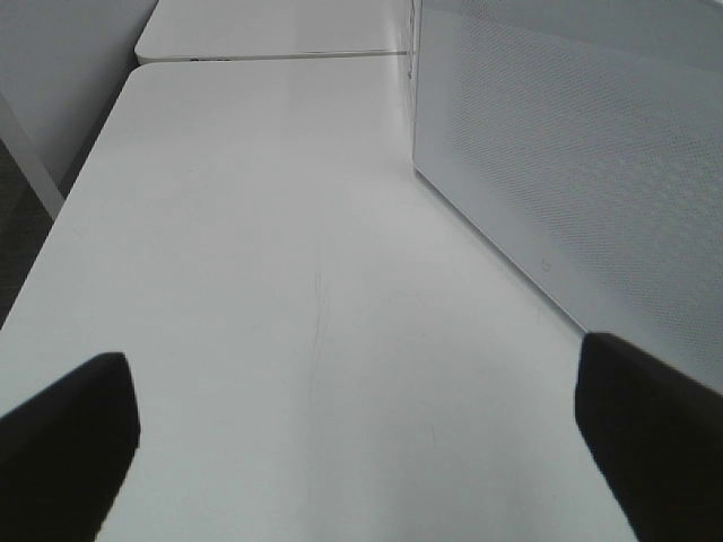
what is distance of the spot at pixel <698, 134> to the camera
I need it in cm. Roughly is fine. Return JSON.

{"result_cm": 28}

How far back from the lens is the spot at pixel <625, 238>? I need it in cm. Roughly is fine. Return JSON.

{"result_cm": 34}

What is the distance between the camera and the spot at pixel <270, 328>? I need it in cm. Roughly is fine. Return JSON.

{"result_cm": 43}

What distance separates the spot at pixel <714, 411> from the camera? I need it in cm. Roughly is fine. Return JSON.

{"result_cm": 9}

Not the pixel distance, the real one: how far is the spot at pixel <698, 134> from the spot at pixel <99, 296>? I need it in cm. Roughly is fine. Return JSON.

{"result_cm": 43}

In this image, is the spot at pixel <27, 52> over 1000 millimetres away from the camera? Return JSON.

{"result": false}

